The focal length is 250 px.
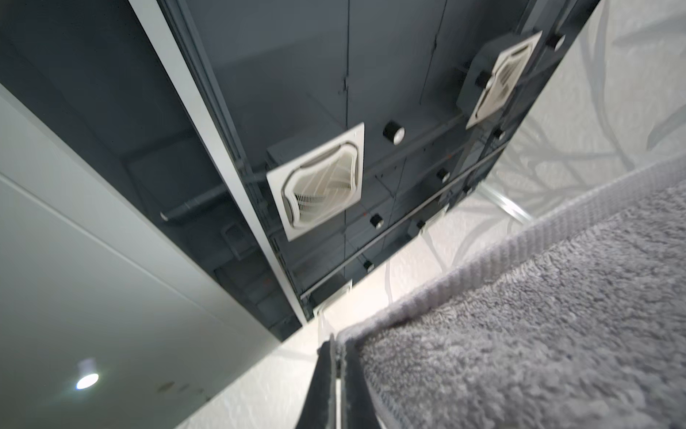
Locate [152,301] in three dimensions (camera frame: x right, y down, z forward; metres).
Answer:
(-1.388, 0.590, 1.773)

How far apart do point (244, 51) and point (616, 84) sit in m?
2.065

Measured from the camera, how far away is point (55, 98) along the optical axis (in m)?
1.385

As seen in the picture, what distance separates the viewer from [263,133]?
236.7cm

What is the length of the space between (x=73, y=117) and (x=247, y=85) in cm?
110.3

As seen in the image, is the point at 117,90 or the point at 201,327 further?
the point at 201,327

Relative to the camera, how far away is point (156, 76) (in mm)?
1654

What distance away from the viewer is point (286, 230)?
7.822ft

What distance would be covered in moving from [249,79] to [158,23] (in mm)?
1164

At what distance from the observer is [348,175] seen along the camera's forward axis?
2402mm

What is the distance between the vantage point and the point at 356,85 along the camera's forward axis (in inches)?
107.23

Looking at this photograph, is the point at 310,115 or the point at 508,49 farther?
the point at 508,49

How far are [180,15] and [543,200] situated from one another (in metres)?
1.938

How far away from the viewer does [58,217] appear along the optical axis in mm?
1094

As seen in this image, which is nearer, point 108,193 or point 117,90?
point 108,193

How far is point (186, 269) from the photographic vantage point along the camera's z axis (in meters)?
1.797

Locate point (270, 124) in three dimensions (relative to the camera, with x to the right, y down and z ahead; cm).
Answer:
(-69.7, -80.7, 236.5)

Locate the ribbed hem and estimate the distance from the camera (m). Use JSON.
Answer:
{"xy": [464, 269], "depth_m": 0.129}
